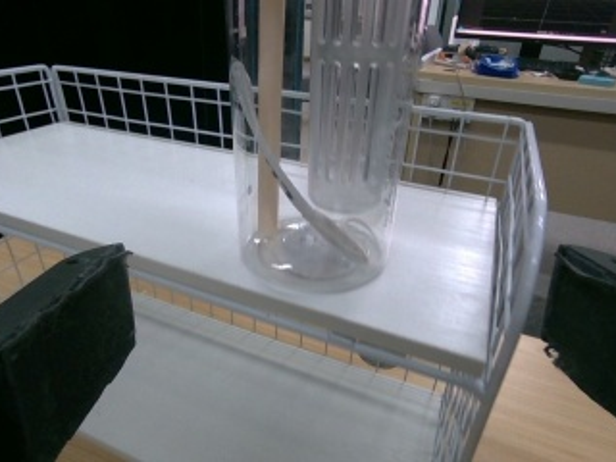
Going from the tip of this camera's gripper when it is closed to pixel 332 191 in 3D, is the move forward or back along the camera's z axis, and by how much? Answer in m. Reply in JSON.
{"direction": "forward", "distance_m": 0.048}

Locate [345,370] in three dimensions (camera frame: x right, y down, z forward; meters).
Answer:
(0.034, 0.126, 0.379)

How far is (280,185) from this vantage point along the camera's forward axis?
0.162 metres

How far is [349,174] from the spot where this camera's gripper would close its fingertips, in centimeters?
5.4

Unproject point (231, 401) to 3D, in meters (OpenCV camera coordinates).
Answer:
(-0.064, 0.142, 0.348)

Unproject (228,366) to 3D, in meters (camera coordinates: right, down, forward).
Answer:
(-0.073, 0.123, 0.379)

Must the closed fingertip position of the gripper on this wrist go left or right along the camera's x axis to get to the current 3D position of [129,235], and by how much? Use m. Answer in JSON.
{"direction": "left", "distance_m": 0.099}

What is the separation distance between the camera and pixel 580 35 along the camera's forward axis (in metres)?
1.466

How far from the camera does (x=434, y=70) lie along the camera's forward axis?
1.402 metres

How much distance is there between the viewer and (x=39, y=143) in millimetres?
336

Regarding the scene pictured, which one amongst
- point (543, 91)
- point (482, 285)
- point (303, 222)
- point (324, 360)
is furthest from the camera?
point (543, 91)

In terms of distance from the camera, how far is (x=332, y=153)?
154 mm

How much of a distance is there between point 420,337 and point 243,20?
0.424 feet

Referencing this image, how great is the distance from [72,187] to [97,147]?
83mm

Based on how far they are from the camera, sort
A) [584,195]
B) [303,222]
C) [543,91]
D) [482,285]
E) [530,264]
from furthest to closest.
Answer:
1. [584,195]
2. [543,91]
3. [482,285]
4. [303,222]
5. [530,264]

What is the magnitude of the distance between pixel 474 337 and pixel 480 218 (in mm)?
106

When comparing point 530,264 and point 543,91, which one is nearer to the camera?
point 530,264

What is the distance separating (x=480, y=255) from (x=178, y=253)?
5.88 inches

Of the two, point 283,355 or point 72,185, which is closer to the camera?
point 72,185

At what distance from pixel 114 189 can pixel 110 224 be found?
48 mm

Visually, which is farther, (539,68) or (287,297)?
(539,68)

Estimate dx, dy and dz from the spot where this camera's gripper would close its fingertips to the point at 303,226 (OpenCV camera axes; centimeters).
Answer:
(-0.9, -0.8, 5.4)

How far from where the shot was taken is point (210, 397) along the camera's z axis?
1.149ft

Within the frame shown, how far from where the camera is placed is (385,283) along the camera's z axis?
18.6 centimetres

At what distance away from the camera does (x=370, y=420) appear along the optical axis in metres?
0.336

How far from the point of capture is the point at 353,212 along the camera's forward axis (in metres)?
0.165
